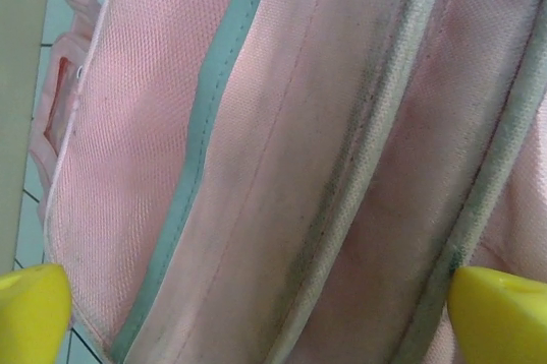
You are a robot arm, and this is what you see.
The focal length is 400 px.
Along the tool's pointing axis, how far past the tip is the bag at (282, 41)? Roughly is fine. Write numbers in words.
Five centimetres
Move the jaws to point at the bag at (282, 41): how far each way? Roughly is fine. Write numbers in words.
Right: one centimetre, up: five centimetres
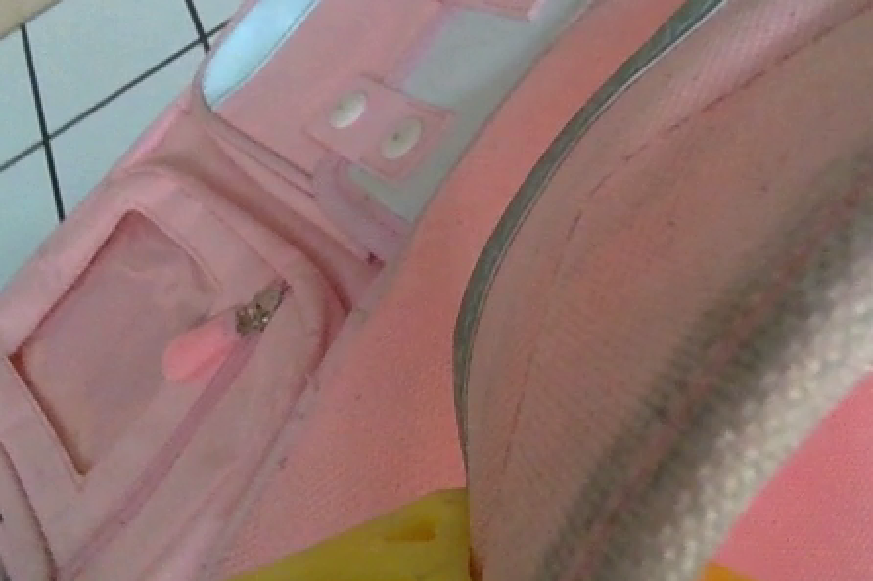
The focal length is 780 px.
Move the jaws to point at the bag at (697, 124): how far each way? Roughly is fine. Write numbers in words.
Right: two centimetres, up: five centimetres
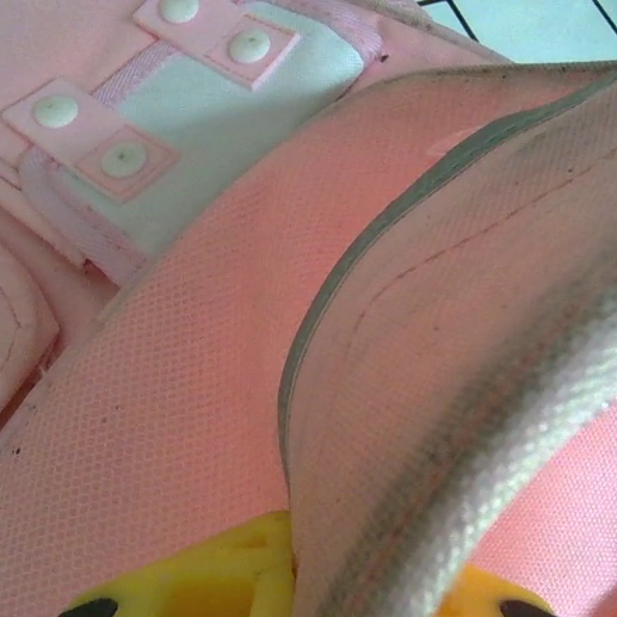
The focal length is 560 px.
Move the jaws to point at the pink buckle at (227, 38): how far each way? Roughly is fine. Write numbers in words.
Left: three centimetres, up: eight centimetres
